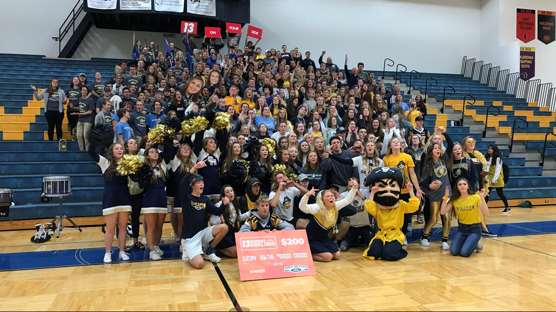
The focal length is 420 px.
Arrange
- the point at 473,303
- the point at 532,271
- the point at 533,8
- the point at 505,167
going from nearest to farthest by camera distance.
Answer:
the point at 473,303 → the point at 532,271 → the point at 505,167 → the point at 533,8

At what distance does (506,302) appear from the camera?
13.2ft

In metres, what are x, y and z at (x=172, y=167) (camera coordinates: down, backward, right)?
(0.17, -6.14, -1.53)

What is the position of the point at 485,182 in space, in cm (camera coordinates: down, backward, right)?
(52, -841, 413)

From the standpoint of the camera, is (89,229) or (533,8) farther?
(533,8)

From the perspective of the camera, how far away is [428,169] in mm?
6418

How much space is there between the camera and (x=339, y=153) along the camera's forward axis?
22.0 ft

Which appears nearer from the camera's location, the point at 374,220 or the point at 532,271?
the point at 532,271

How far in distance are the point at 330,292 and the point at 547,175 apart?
33.0 feet

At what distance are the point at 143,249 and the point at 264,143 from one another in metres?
2.35

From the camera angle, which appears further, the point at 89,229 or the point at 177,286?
the point at 89,229

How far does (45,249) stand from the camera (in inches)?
244

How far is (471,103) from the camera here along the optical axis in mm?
15672

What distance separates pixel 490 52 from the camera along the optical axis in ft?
63.0

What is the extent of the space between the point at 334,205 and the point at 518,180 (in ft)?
24.9

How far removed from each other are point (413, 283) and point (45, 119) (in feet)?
33.4

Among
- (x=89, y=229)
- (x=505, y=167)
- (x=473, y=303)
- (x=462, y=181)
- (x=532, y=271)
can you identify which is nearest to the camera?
(x=473, y=303)

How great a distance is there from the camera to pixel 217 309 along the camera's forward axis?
383cm

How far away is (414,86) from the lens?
1694 centimetres

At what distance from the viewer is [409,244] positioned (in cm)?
651

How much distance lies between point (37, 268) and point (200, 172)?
7.70ft

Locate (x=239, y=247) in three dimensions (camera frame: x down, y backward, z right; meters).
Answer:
(1.09, -5.03, -0.46)

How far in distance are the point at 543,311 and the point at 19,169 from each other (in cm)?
933
